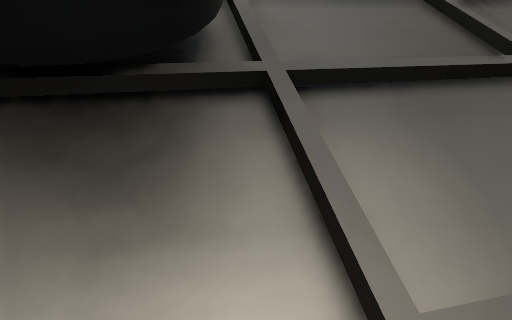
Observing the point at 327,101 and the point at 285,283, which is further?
the point at 327,101

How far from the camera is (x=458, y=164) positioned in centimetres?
25.5

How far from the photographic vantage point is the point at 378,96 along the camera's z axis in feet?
1.027

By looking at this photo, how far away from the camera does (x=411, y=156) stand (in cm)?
25.6

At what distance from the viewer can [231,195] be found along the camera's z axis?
0.213 m

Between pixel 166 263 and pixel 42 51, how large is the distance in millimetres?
165

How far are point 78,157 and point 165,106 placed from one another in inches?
2.99

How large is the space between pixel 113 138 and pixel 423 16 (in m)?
0.436

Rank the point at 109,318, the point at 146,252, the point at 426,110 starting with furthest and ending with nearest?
the point at 426,110 > the point at 146,252 > the point at 109,318

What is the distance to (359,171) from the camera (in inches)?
9.43

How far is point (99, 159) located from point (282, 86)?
14.1cm

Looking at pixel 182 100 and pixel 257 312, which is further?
pixel 182 100

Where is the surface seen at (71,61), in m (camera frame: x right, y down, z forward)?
(-0.128, -0.068, 0.244)

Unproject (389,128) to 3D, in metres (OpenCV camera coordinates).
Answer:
(0.106, -0.025, 0.279)

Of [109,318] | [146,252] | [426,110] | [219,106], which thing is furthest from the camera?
[426,110]

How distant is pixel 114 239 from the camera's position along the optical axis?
0.184 m

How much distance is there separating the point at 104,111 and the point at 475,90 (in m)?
0.333

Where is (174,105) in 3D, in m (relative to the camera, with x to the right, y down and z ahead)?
(-0.063, -0.042, 0.275)

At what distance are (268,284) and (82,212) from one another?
10.9 centimetres

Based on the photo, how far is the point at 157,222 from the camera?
0.194 meters

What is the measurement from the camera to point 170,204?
20.4 cm

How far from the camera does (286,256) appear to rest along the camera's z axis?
186mm
